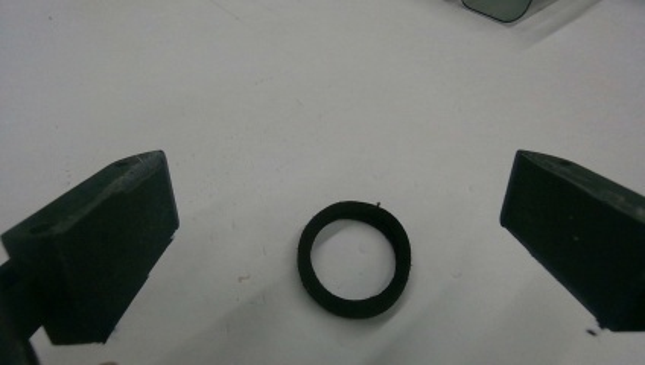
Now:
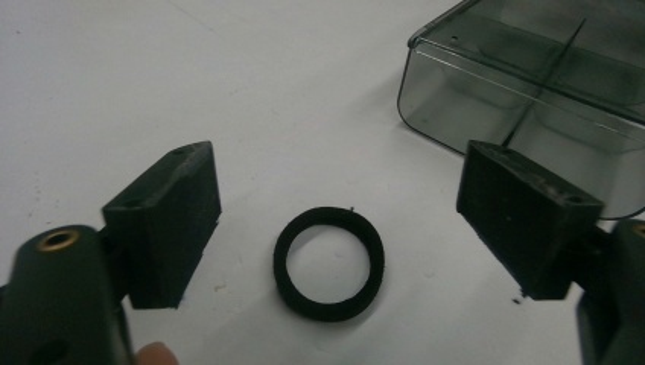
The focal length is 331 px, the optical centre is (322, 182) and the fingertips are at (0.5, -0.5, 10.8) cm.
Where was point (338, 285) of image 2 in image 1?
[362, 281]
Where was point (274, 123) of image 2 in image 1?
[299, 115]
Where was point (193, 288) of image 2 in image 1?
[217, 278]
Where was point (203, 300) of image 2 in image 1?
[226, 290]
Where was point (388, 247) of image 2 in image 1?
[416, 245]
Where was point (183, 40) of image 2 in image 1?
[208, 29]
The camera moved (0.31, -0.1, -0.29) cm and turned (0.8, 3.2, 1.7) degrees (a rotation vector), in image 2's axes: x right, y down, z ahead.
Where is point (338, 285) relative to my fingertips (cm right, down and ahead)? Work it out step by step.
In image 1: (362, 281)
Lens distortion: small
With the camera's turn undone = (362, 281) rotated by (-0.8, -3.2, -1.7) degrees = (346, 285)
Shift in x = 346 - 338 = 8 px, too small to triangulate
Depth ~ 12.6 cm
Right of the camera = (x - centre x) * depth / focal length = (338 - 322) * 12.6 / 331 = 0.6 cm
Down from the camera = (y - centre y) * depth / focal length = (285 - 182) * 12.6 / 331 = 3.9 cm
From the fingertips = (right, down, depth) - fingertips = (0.6, 3.9, 12.6) - (0.5, -0.5, 10.8) = (0.1, 4.4, 1.8) cm
Between the fingers? no
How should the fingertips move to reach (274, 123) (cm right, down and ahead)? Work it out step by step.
In image 1: (299, 115)
Lens distortion: small
With the camera's turn undone = (299, 115) rotated by (-0.8, -3.2, -1.7) degrees = (279, 120)
Shift in x = 279 - 274 = 5 px, too small to triangulate
Depth ~ 18.6 cm
Right of the camera = (x - centre x) * depth / focal length = (274 - 322) * 18.6 / 331 = -2.7 cm
Down from the camera = (y - centre y) * depth / focal length = (123 - 182) * 18.6 / 331 = -3.3 cm
From the fingertips = (right, down, depth) - fingertips = (-2.7, -3.3, 18.6) - (0.5, -0.5, 10.8) = (-3.2, -2.8, 7.8) cm
Between the fingers? no
